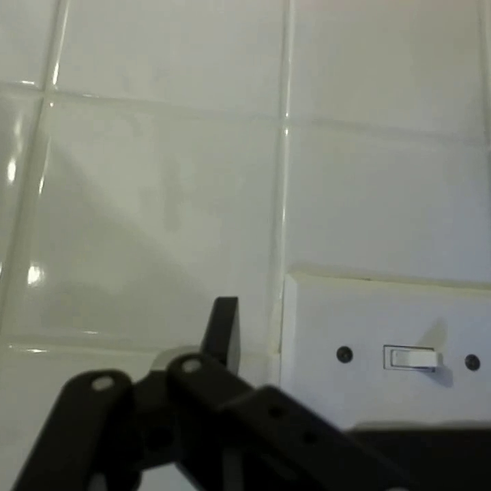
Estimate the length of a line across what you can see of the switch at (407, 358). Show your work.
Real size ~ 2.4 cm
Edge pixels: (384, 357), (439, 360)
Size in pixels = sqrt((439 - 384)**2 + (360 - 357)**2) = 55 px
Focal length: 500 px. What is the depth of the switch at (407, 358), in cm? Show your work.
Depth = focal length * real size / size in pixels = 500 * 2.4 / 55 = 21.8 cm
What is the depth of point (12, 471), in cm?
19.5
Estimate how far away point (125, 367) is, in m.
0.210
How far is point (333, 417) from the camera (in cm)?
21.2
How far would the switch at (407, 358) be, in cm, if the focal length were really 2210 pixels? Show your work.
Depth = focal length * real size / size in pixels = 2210 * 2.4 / 55 = 96.4 cm
